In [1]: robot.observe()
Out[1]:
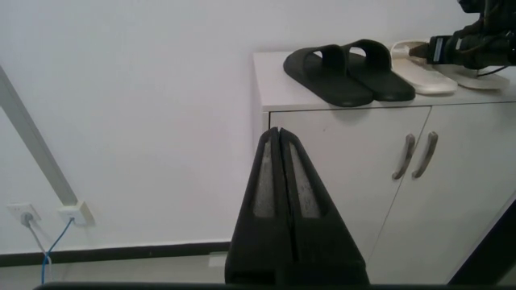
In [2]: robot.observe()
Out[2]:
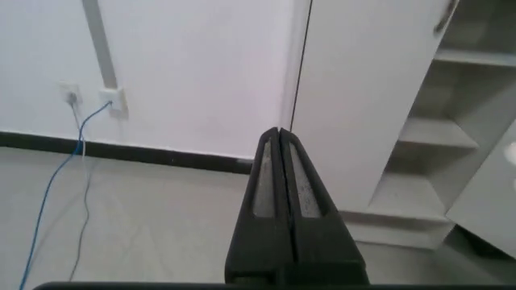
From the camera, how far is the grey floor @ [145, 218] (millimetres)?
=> 846
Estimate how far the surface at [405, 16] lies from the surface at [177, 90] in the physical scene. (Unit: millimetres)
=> 654
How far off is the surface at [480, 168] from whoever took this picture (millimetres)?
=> 618
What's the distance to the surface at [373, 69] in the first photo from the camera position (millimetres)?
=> 439
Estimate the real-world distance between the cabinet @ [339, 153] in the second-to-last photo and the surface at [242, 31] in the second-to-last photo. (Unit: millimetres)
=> 349
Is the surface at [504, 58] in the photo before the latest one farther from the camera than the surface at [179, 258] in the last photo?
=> Nope
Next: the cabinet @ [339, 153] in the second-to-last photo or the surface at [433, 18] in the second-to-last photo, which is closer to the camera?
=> cabinet @ [339, 153] in the second-to-last photo
